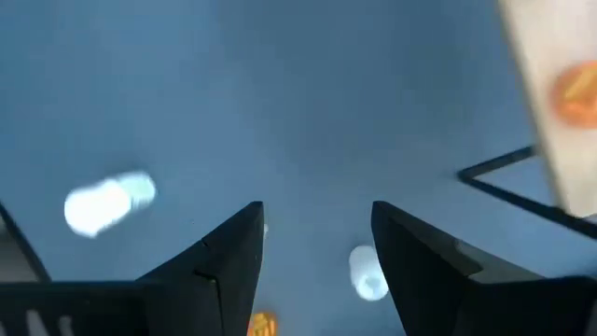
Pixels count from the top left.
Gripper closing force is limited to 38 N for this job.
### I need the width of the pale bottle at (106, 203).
roughly 42 mm

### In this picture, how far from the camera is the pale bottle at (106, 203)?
roughly 278 mm

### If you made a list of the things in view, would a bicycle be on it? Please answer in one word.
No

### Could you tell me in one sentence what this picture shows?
Two black gripper fingers reach over a blue surface with a few blurry white and orange items on it, and a pale board holding an orange item is at the right.

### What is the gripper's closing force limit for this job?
38 N

